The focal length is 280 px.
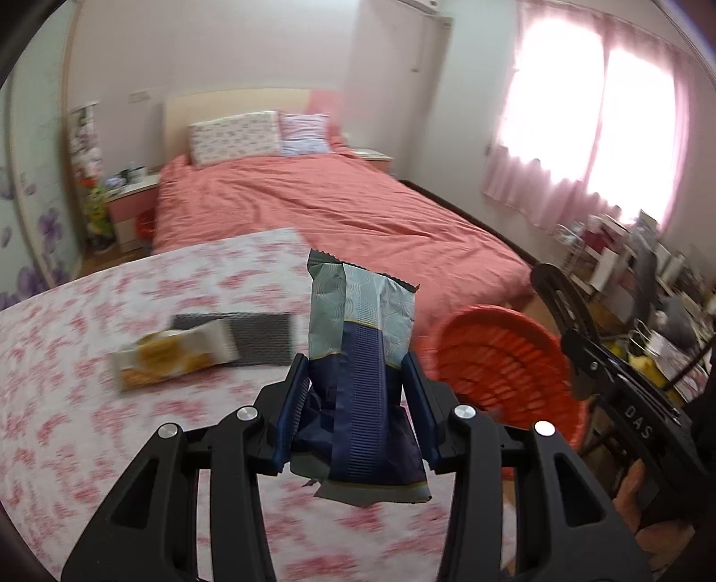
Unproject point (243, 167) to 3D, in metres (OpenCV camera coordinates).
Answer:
(-0.740, -0.818, 1.569)

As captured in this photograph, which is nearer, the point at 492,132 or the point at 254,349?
the point at 254,349

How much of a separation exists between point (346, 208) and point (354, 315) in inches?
47.50

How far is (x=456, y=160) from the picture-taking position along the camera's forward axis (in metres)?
2.542

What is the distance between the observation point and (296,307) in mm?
337

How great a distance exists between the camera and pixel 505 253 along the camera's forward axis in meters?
1.146

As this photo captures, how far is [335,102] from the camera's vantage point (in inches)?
80.10

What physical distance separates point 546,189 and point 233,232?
2.302 meters

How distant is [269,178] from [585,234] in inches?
83.07

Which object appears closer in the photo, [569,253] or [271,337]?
[271,337]

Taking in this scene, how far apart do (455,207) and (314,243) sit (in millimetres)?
2283

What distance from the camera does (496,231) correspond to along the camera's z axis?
7.952ft

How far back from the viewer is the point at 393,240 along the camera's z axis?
106.1 centimetres

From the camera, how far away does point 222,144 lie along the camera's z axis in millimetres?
1562

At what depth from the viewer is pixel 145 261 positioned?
35.6 cm

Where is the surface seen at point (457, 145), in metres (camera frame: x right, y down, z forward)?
(1.050, -1.538, 2.463)

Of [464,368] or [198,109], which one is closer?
[464,368]
